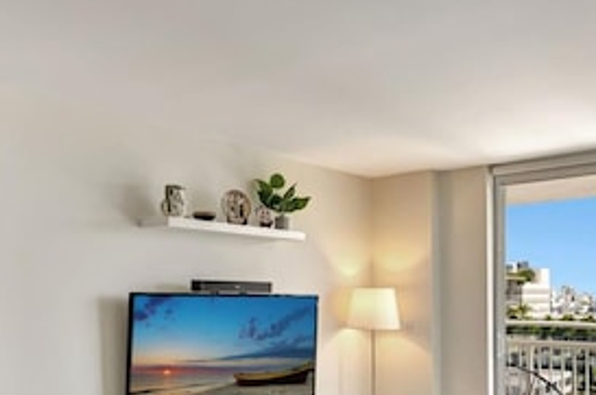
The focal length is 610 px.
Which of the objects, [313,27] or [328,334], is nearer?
[313,27]

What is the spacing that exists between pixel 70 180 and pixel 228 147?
1095 millimetres

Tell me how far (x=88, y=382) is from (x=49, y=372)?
220 mm

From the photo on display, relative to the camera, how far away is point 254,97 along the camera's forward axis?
10.2ft

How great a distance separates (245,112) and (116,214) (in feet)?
2.89

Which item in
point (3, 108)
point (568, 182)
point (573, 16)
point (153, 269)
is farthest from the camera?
point (568, 182)

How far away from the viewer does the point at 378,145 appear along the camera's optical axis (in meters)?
3.98

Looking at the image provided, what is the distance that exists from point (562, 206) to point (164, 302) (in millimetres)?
2895

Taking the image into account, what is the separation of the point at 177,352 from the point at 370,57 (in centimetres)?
190

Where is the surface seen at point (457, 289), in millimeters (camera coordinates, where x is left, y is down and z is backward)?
(-1255, 729, -4602)

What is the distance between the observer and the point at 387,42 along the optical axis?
2429 mm

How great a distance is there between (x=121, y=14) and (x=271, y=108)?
1.14m

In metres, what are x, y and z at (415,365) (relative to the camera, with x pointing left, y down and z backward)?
(-0.94, 1.34, -4.60)

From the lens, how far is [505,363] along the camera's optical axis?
4.43 metres

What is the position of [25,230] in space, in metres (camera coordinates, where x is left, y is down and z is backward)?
(1.27, 0.18, -2.95)

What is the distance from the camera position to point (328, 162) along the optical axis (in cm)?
453

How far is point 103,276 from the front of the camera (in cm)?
323

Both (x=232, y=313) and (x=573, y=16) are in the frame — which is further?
(x=232, y=313)

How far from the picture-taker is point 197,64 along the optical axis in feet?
8.85

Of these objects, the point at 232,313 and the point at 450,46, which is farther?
the point at 232,313

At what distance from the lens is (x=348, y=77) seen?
9.19 ft

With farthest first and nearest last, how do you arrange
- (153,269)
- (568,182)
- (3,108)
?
(568,182)
(153,269)
(3,108)

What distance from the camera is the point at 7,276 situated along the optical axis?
2846 millimetres
